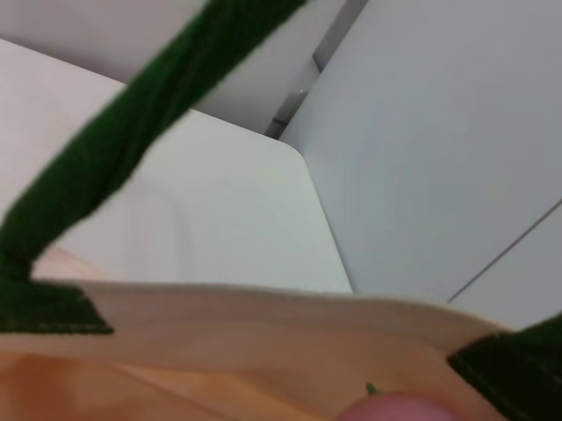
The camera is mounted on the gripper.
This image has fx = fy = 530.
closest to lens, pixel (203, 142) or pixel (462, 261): Pixel (462, 261).
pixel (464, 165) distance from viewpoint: 18.5 inches.
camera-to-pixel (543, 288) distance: 15.1 inches.
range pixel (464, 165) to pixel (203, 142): 11.1 inches.
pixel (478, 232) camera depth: 17.4 inches.
